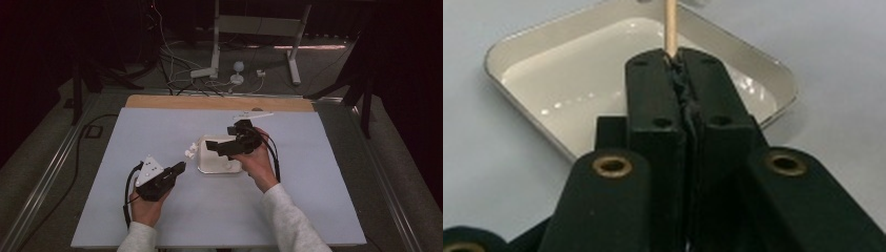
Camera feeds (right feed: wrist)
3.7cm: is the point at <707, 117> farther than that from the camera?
yes

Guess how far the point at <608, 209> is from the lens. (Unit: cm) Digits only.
6.6

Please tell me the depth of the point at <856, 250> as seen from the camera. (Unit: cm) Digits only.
6.0

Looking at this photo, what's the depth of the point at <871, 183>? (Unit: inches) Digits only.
10.6

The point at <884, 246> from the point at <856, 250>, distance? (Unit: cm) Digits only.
0.4

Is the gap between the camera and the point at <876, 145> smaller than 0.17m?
no

